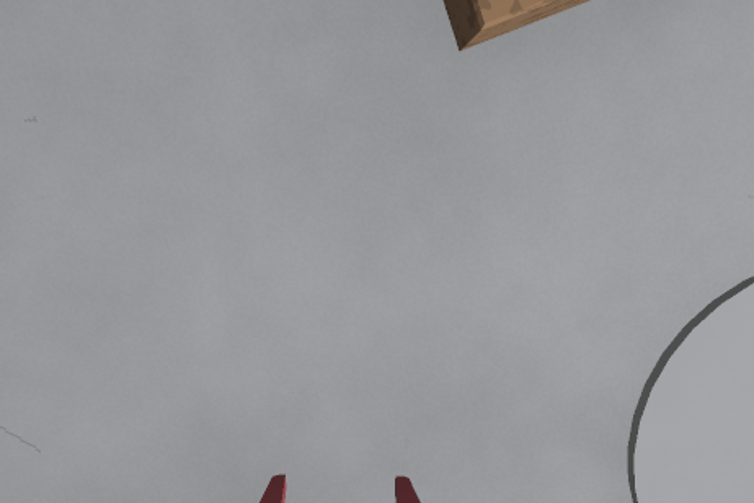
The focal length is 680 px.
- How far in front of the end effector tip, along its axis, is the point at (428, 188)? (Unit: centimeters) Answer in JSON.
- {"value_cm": 1.7}
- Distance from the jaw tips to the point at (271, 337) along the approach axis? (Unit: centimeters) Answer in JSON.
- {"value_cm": 1.0}
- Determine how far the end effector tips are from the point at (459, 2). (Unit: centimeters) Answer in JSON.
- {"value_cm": 11.4}
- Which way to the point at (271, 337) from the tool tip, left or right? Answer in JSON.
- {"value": "left"}
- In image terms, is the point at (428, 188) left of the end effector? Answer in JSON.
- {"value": false}
